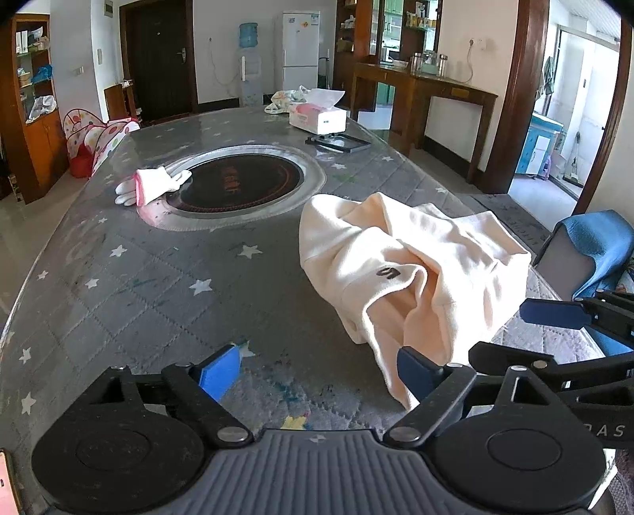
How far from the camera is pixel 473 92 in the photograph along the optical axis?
1462 mm

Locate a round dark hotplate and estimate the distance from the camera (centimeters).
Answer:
[233, 182], 44.7 centimeters

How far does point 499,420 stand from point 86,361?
300mm

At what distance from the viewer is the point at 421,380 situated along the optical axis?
0.113m

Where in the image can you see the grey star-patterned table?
[158, 285]

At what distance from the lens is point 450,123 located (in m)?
2.055

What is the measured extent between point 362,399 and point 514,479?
0.559 feet

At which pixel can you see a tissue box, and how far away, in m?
[317, 117], 0.577 m

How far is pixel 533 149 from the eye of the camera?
2091 millimetres

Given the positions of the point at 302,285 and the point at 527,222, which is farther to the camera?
the point at 527,222

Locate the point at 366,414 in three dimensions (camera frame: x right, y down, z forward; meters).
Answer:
(0.033, 0.097, 0.192)

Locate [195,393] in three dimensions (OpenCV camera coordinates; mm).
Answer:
(-37, 34, 77)

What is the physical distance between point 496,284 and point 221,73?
4418mm

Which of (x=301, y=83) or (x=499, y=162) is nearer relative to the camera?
(x=499, y=162)

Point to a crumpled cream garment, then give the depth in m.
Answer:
[412,269], 0.205 m

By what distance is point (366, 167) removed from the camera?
0.496 metres

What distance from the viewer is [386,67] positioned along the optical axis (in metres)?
1.630

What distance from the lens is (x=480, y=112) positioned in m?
1.692

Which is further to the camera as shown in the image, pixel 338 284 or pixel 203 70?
pixel 203 70

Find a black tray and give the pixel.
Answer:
(337, 142)

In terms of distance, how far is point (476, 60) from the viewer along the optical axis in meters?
1.509

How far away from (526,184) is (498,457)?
311.6 centimetres

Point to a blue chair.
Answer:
[594, 245]
